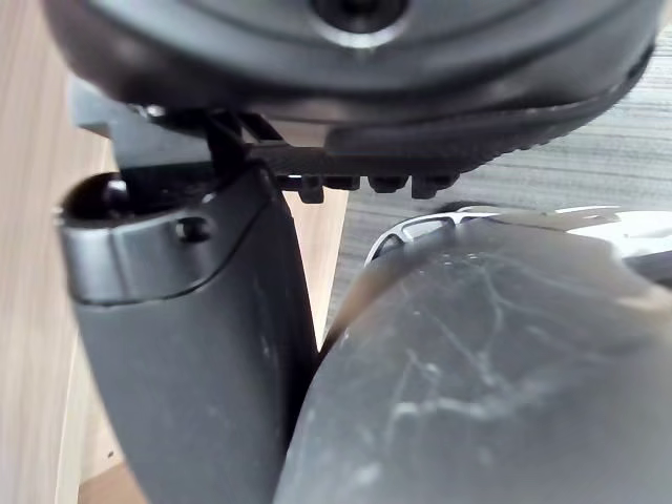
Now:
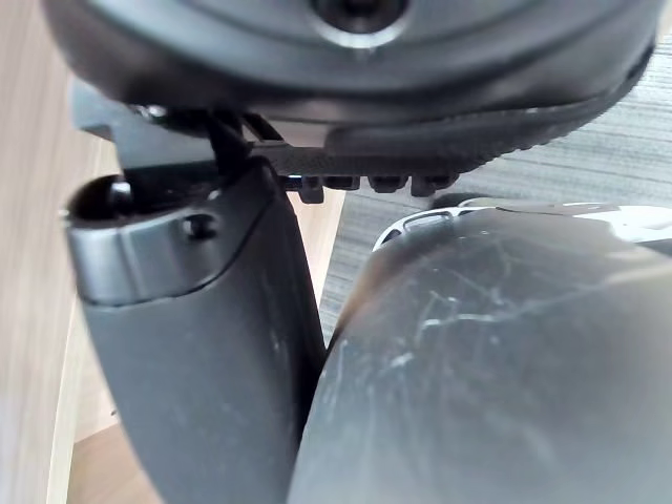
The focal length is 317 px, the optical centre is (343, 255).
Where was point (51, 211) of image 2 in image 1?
[47, 246]
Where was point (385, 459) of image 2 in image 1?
out of view
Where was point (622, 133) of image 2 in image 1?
[620, 134]
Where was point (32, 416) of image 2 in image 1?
[31, 472]
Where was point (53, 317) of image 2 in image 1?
[51, 363]
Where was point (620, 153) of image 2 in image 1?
[619, 154]
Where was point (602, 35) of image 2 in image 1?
on the gripper
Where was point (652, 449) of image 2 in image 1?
out of view
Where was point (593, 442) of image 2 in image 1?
out of view
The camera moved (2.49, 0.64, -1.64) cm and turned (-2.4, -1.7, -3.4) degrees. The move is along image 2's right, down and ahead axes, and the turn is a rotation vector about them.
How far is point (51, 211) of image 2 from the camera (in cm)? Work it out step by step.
In image 1: (47, 246)
Lens distortion: small
With the camera's turn undone = (47, 246) rotated by (2.4, 1.7, 3.4) degrees = (65, 216)
Disparity in x = 65 - 51 = 14 px
Pixels from centre = 65 - 343 = -278 px
Depth = (focal length * move right - pixels from centre * move ahead) / disparity = (317 * 2.49 - (-278) * (-1.64)) / 14 = (789.33 - 455.92) / 14 = 333.41 / 14 = 23.8 cm
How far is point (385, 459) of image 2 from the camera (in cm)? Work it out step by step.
In image 1: out of view, so can't triangulate
Estimated depth ~ 5.1 cm
